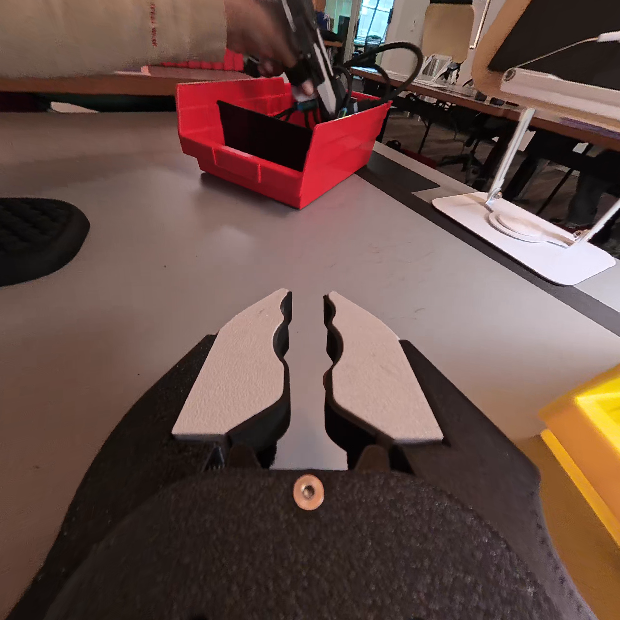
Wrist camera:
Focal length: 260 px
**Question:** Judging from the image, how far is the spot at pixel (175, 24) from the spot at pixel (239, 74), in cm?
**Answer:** Straight line: 56.2cm.

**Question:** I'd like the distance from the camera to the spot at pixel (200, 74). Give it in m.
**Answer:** The camera is 0.653m from the spot at pixel (200, 74).

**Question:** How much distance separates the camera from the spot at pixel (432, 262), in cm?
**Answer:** Estimated at 31.5cm.

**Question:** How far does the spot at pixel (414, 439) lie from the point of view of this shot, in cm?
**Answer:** I'd estimate 6.3cm.

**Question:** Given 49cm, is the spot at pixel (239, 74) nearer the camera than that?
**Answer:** No.

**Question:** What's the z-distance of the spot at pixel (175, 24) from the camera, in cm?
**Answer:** 29.0cm.

